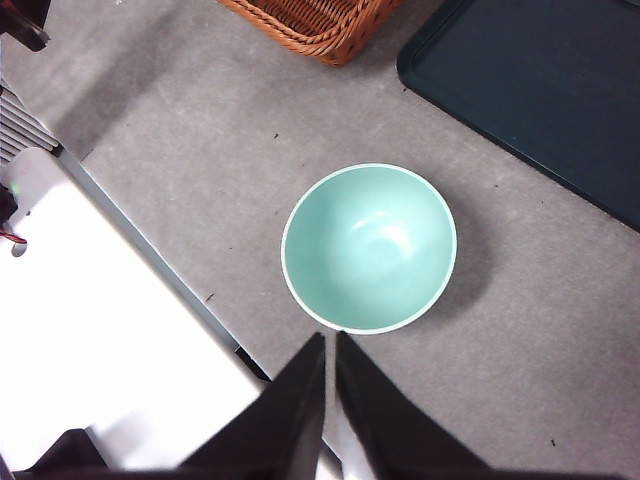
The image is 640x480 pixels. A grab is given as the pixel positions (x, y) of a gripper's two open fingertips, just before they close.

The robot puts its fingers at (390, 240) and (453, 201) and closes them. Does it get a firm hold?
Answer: Yes

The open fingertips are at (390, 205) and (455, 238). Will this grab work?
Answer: No

